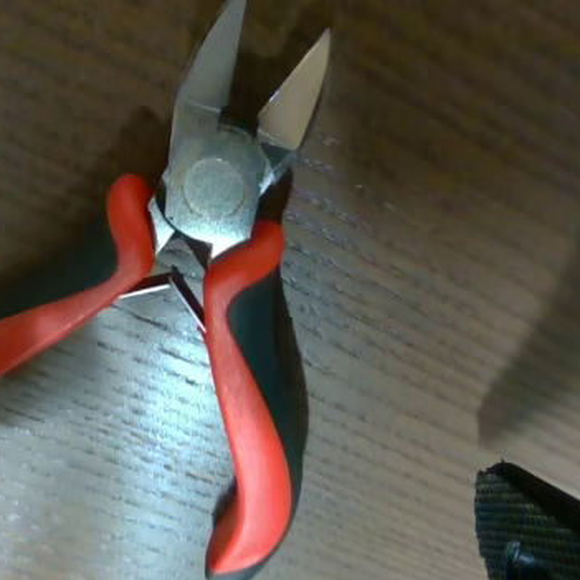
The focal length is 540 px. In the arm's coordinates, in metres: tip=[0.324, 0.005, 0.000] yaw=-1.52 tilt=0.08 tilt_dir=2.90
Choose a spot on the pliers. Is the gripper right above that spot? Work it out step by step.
Pliers: at (228, 159)
Where the gripper would land: (217, 431)
Error right in the image ≈ 0.002 m
Error up in the image ≈ 0.057 m
Image right, in the arm's axes = (cos(yaw), sin(yaw)) = (cos(-1.52), sin(-1.52)) = (0.051, -0.999)
Image up, in the arm's axes = (-sin(yaw), cos(yaw)) = (0.999, 0.051)
Move = error right × image right + error up × image up = 0.002 × (0.051, -0.999) + 0.057 × (0.999, 0.051) = (0.057, 0.001) m
Goal = tip + move = (0.324, 0.005) + (0.057, 0.001) = (0.381, 0.006) m
Length of the move = √(0.057² + 0.001²) = 0.057 m
Lined up (within 0.02 m)? 0.057 ≥ 0.02, so no
